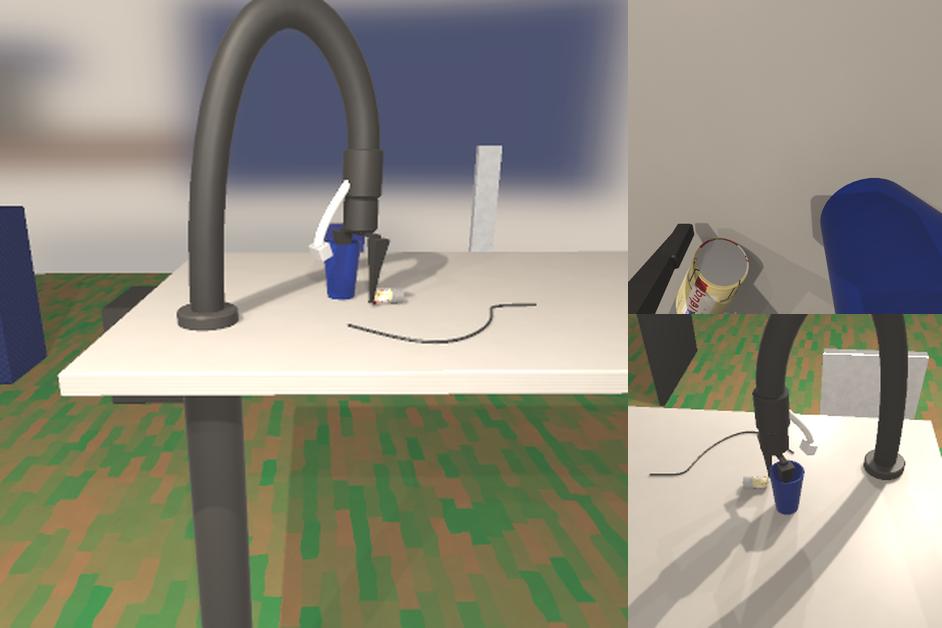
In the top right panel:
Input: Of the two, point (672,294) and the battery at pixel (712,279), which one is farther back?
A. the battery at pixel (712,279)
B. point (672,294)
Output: B.
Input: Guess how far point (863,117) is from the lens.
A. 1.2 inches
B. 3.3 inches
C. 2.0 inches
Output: B.
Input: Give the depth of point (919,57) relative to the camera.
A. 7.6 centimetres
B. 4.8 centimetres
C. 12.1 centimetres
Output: A.
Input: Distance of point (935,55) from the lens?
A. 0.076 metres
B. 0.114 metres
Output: A.
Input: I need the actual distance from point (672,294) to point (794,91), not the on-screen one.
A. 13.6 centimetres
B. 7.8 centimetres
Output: A.
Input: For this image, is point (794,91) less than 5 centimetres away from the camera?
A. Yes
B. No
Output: B.
